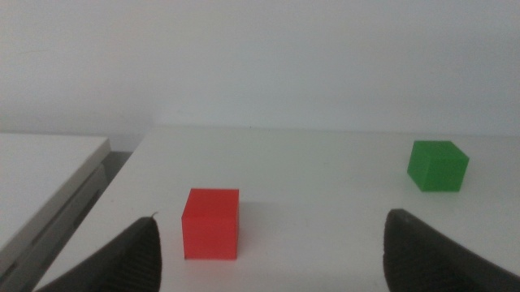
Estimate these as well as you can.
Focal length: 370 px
A tool is carried from the red cube at [210, 215] straight over to the green cube at [437, 165]. Does it head left or right in the picture?
=> Right
After a horizontal flip of this frame, like a selfie preview, where would the green cube at [437, 165] appear: left or right?
=> Left
Using top-left origin pixel coordinates, which of the red cube at [210, 215] or the green cube at [437, 165] has the minimum vertical coordinate?
=> The green cube
